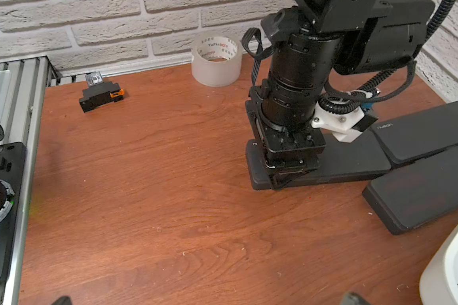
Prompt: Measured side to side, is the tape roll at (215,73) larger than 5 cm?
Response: Yes

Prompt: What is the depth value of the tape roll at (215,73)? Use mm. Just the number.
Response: 483

